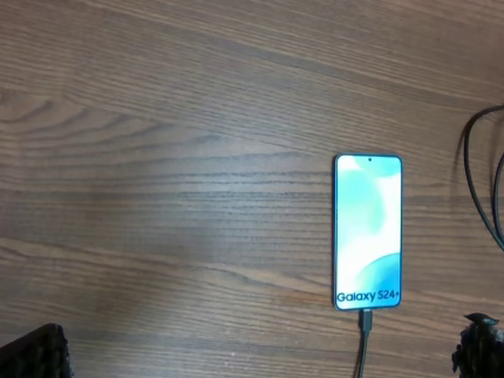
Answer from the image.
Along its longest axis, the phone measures 157 mm.
